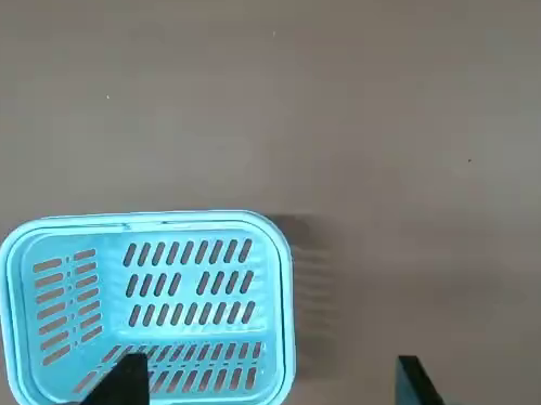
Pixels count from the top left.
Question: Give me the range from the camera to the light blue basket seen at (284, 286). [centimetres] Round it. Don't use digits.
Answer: forty-five centimetres

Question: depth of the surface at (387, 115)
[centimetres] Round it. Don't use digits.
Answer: sixty-one centimetres

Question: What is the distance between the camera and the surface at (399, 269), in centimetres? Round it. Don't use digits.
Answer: sixty-one centimetres

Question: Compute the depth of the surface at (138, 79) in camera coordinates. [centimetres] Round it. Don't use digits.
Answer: sixty-three centimetres

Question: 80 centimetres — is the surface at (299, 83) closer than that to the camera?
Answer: yes

